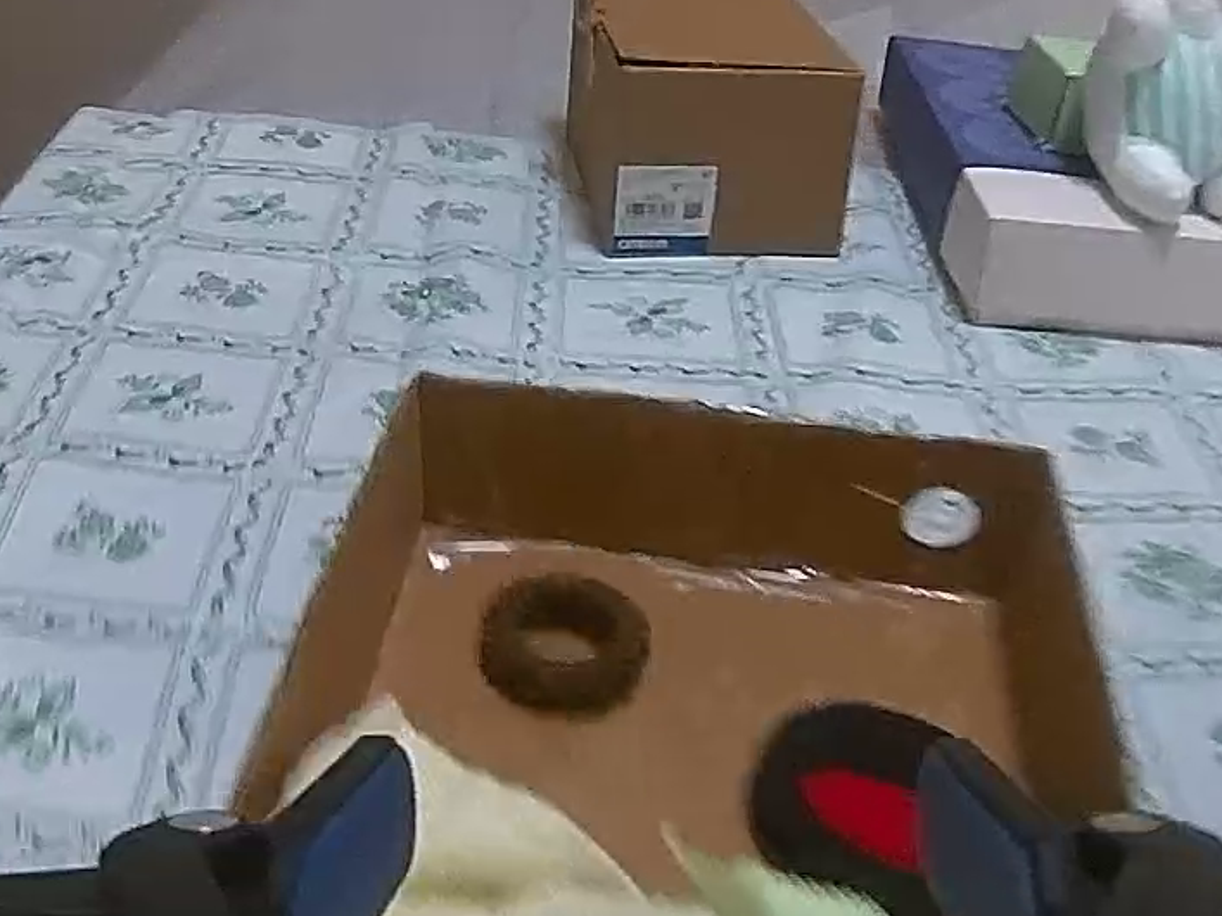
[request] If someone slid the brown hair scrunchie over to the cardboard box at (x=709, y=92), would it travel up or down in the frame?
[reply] Up.
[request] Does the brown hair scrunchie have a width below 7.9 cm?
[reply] Yes.
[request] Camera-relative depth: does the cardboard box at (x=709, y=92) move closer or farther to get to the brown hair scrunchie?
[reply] Closer.
